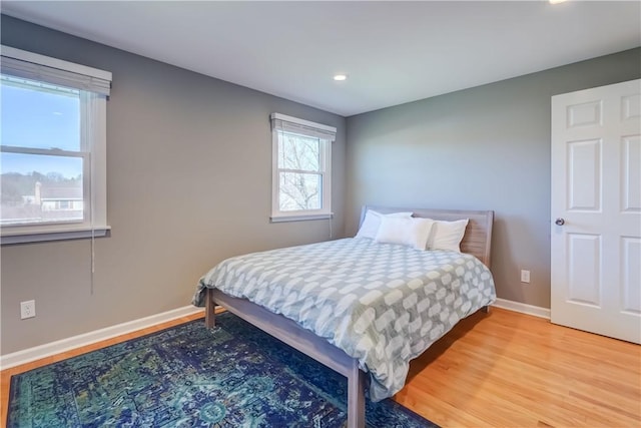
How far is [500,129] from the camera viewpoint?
10.1 ft

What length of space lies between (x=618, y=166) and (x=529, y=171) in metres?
0.64

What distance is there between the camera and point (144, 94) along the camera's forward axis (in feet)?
8.41

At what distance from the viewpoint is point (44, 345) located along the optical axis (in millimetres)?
2154

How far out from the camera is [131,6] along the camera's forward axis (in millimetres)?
1897

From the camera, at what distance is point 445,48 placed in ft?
7.82

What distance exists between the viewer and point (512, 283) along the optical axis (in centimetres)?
305

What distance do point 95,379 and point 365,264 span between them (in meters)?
1.94

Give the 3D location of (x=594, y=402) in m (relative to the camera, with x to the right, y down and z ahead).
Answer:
(1.52, 1.04, 1.66)

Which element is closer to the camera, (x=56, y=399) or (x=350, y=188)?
(x=56, y=399)

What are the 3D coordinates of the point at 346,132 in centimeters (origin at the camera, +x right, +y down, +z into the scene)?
(38, -122, 450)

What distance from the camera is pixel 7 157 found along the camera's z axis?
79.1 inches

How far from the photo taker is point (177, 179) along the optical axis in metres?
2.78

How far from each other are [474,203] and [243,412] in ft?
9.65

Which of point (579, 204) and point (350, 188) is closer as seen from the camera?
point (579, 204)

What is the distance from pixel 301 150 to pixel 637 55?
3.22m

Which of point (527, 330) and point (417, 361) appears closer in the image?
point (417, 361)

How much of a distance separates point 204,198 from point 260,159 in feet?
2.61

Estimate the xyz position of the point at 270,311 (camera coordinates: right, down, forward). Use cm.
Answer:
(-32, 63, 195)

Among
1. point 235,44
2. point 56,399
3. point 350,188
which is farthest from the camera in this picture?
point 350,188

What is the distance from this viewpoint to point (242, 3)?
1860 millimetres

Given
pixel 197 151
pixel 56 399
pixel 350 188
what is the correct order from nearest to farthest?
pixel 56 399, pixel 197 151, pixel 350 188

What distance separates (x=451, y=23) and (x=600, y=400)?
2470 mm
